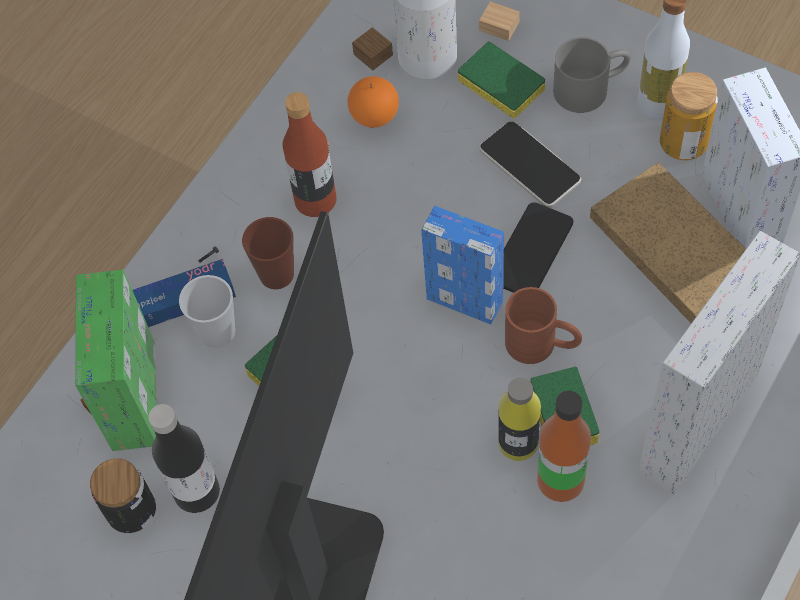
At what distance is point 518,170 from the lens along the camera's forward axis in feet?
6.928

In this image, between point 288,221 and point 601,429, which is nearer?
point 601,429

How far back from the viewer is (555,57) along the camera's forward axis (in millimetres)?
2120

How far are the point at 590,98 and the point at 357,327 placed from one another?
1.570ft

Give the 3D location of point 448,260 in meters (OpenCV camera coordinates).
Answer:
(0.062, -0.050, 1.906)

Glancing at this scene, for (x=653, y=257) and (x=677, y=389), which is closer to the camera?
(x=677, y=389)

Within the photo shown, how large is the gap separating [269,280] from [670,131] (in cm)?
59.0

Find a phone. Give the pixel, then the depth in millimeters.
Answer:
(530, 164), 2116 millimeters

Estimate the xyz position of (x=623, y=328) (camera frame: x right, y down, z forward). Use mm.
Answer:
(298, 38, 1991)

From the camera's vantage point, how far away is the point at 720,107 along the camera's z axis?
1947 mm

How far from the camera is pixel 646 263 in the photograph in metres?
2.004

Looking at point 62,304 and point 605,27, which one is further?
point 62,304

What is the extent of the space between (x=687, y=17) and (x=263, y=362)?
1573 mm

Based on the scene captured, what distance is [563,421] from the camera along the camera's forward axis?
1.704 m

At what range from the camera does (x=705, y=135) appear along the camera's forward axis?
2.068 meters

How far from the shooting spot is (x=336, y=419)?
195.0cm

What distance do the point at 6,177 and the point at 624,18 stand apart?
140.0cm

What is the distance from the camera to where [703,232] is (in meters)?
2.023
